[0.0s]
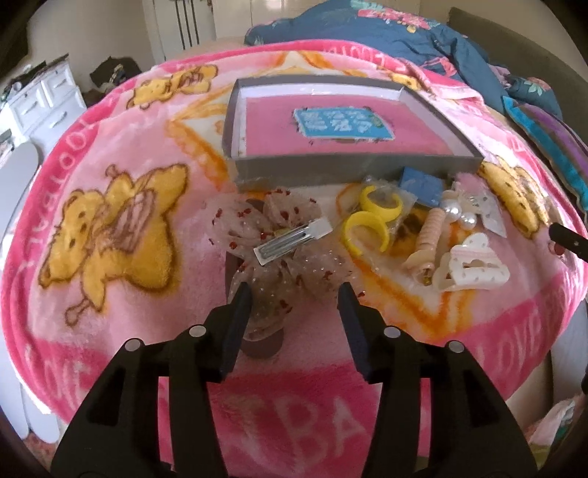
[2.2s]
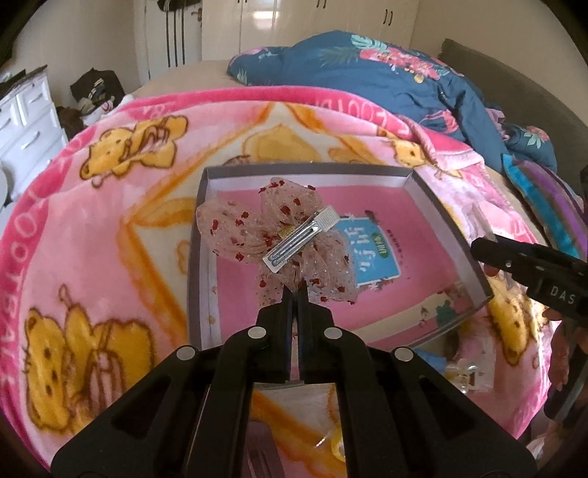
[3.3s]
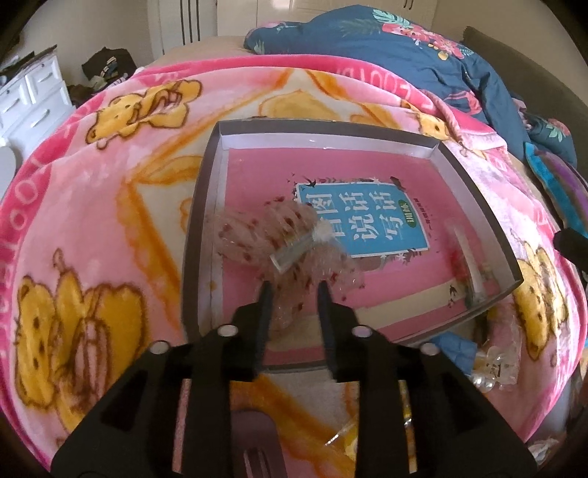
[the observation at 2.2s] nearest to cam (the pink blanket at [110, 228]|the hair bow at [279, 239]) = the hair bow
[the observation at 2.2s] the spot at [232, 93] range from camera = 0.437m
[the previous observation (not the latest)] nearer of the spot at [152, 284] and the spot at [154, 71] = the spot at [152, 284]
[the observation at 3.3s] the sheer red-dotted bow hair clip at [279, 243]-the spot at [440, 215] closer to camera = the sheer red-dotted bow hair clip at [279, 243]
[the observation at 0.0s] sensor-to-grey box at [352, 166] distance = 0.191m
